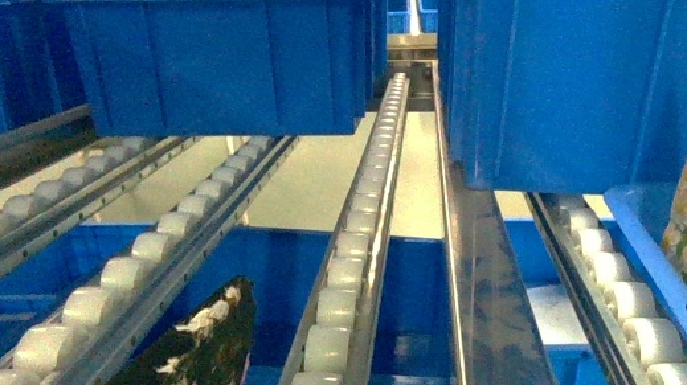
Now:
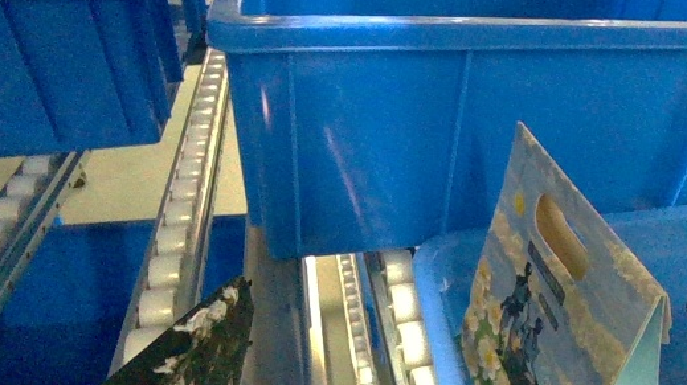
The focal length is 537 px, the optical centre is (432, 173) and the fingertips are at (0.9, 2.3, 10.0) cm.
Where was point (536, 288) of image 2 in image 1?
out of view
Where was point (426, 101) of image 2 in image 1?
[629, 30]
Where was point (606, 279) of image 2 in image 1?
out of view
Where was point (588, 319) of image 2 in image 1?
out of view
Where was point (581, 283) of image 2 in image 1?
out of view
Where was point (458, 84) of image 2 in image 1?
[661, 14]
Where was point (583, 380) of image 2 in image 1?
out of view
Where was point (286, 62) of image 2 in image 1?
out of view
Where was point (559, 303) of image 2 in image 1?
out of view
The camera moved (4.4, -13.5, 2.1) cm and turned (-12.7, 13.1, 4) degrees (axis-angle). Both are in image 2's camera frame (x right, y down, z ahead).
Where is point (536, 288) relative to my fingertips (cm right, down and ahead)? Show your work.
In image 1: out of view, so can't triangulate
Estimated depth ≈ 25.3 cm
Right of the camera = (x - centre x) · depth / focal length = (536 - 432) · 25.3 / 537 = 4.9 cm
Down from the camera = (y - centre y) · depth / focal length = (288 - 173) · 25.3 / 537 = 5.4 cm
Offset = (right, down, depth) - fingertips = (4.9, 5.4, 25.3) - (0.9, 2.3, 10.0) = (4.0, 3.1, 15.3) cm
Between the fingers? no
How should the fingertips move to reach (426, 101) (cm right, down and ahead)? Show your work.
In image 1: (629, 30)
Lens distortion: small
Without the rotation = (629, 30) rotated by (12.7, -13.1, -4) degrees = (494, -106)
Disparity in y = -106 - 101 = -207 px
Pixels from centre = -106 - 173 = -279 px
Depth = (focal length · move down - pixels from centre · move ahead) / disparity = (537 · (-13.5) - (-279) · 2.1) / (-207) = (-7249.5 - (-585.9)) / (-207) = -6663.6 / (-207) = 32.2 cm
Right of the camera = (x - centre x) · depth / focal length = (426 - 432) · 32.2 / 537 = -0.4 cm
Down from the camera = (y - centre y) · depth / focal length = (101 - 173) · 32.2 / 537 = -4.3 cm
Offset = (right, down, depth) - fingertips = (-0.4, -4.3, 32.2) - (0.9, 2.3, 10.0) = (-1.3, -6.6, 22.2) cm
Between the fingers? no
